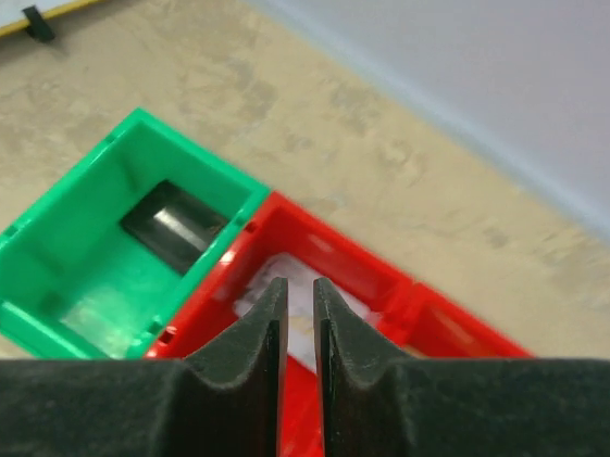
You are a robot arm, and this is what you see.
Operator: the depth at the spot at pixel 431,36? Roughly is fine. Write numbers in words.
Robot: Forty-two centimetres
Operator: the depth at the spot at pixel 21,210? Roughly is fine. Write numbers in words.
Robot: Thirty-five centimetres
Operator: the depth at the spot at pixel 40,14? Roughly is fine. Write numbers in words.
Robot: Forty centimetres
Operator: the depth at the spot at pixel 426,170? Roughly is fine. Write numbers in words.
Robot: Forty-four centimetres
